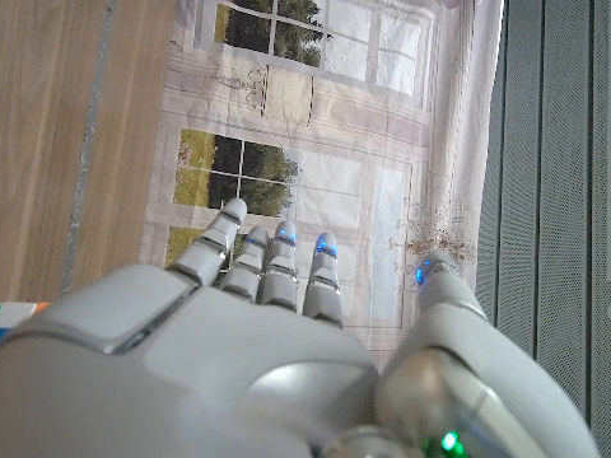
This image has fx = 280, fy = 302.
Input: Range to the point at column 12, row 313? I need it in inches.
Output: about 7.7in
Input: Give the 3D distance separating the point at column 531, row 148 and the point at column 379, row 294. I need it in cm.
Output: about 131.1cm
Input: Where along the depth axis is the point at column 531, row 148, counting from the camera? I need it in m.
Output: about 1.418m
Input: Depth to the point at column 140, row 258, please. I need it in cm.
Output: about 56.1cm
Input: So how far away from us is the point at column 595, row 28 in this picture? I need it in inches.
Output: about 48.8in
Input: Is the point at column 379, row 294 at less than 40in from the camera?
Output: yes
